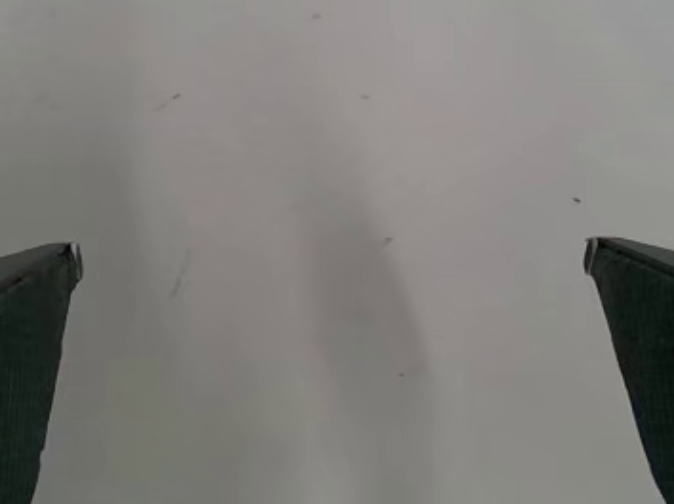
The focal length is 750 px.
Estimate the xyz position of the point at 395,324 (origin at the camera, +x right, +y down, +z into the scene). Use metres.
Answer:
(0.012, 0.016, 0.167)

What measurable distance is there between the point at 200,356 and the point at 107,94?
8.3 cm

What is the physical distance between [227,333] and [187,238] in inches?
1.05

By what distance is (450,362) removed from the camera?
16.3 centimetres

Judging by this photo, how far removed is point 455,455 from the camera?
0.150 meters

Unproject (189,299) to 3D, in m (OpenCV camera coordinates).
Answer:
(-0.032, 0.010, 0.161)

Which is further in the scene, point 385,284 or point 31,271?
point 385,284

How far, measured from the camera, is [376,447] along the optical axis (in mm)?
150

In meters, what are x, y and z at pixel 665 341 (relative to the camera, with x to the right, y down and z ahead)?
(0.036, 0.010, 0.085)

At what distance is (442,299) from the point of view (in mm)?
172

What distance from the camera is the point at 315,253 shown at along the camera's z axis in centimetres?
17.5

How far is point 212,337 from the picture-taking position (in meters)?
0.156

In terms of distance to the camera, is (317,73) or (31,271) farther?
(317,73)

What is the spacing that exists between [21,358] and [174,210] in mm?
98

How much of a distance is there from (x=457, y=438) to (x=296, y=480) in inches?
1.32

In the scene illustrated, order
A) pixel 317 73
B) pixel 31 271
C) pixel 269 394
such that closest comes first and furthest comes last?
1. pixel 31 271
2. pixel 269 394
3. pixel 317 73

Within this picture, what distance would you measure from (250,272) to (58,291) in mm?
79

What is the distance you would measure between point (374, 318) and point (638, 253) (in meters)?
0.080

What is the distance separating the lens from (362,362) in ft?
0.525

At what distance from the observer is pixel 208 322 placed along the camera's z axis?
0.520 ft

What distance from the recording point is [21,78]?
0.194 m

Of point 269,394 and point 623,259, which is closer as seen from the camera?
point 623,259

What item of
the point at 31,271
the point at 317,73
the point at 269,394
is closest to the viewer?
the point at 31,271
